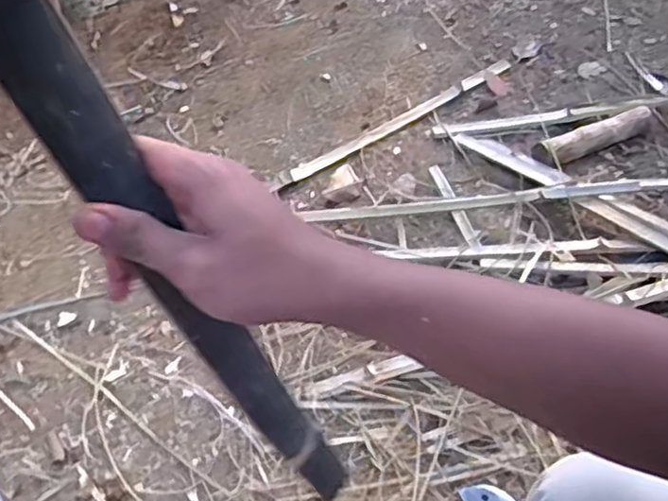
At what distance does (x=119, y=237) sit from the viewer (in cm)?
32.6

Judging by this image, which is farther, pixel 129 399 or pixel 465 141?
pixel 465 141

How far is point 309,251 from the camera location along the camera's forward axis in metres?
0.332

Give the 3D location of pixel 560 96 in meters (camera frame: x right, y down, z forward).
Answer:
(0.539, -0.365, 1.571)

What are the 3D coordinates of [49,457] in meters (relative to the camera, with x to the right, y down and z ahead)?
(-0.400, 0.292, 0.986)

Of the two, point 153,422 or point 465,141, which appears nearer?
point 153,422

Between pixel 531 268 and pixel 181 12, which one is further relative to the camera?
pixel 181 12

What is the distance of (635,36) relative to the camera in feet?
5.786

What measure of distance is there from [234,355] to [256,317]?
121mm

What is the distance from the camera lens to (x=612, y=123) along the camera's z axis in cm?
143.1

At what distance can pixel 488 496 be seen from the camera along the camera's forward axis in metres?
0.914

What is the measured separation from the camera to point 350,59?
171.1 centimetres

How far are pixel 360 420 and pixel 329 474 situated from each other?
1.413ft

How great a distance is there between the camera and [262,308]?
1.075 feet

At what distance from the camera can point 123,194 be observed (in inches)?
12.96

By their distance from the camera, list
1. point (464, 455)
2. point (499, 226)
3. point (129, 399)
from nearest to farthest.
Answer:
point (464, 455) → point (129, 399) → point (499, 226)

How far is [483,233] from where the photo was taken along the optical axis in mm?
1252

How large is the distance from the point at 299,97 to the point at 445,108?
346 millimetres

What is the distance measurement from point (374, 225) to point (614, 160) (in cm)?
55.2

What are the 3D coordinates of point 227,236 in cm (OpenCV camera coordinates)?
(-5.0, -0.7, 32.0)

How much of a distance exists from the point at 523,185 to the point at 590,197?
0.486 feet

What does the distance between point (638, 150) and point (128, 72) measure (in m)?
1.253

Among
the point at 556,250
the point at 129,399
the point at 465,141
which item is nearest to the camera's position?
the point at 129,399
